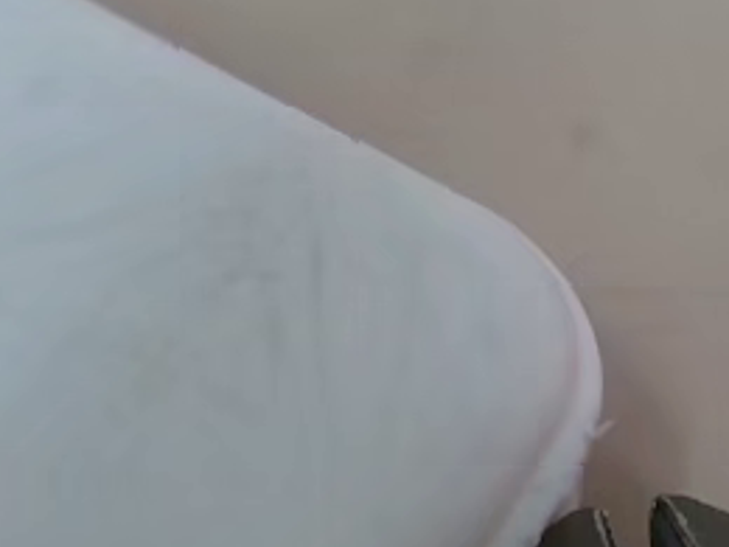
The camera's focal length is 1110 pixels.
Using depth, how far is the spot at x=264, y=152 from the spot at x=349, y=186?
0.8 cm
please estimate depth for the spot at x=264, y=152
10.0 cm
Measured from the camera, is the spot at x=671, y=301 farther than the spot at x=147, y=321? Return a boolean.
True
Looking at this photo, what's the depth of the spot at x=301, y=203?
9.6 cm
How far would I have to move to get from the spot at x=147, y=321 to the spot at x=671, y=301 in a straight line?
5.4 cm
